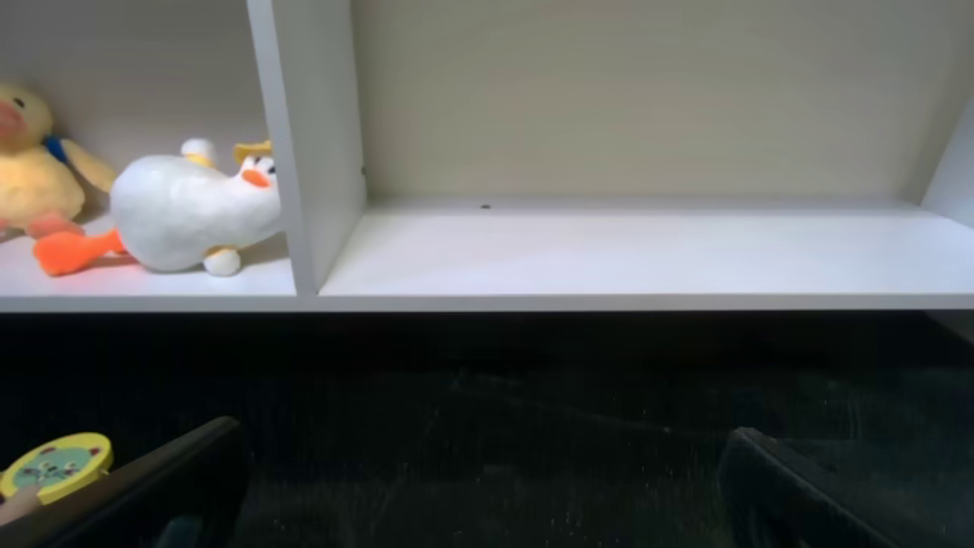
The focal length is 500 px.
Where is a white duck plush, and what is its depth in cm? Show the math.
Position in the image: (194, 213)
Endpoints: (157, 156), (157, 270)
Size in the image = 270 - 156 = 114 px
Real size: about 7.5 cm
Depth = focal length * real size / size in the image = 500 * 7.5 / 114 = 32.9 cm
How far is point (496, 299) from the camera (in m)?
0.317
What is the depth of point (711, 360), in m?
0.405
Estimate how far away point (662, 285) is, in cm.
32.7
